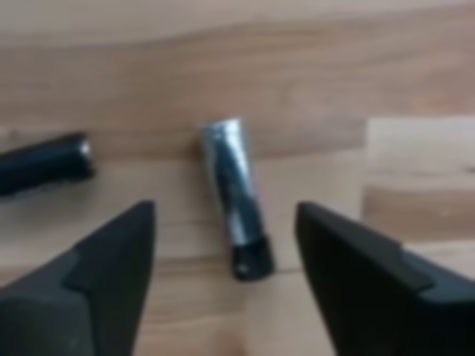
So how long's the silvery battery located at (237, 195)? The length of the silvery battery located at (237, 195) is about 5.0 centimetres.
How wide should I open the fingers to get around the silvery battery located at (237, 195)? The real-world width of the silvery battery located at (237, 195) is close to 1.1 centimetres.
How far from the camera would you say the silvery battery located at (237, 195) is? The camera is separated from the silvery battery located at (237, 195) by 10.7 centimetres.
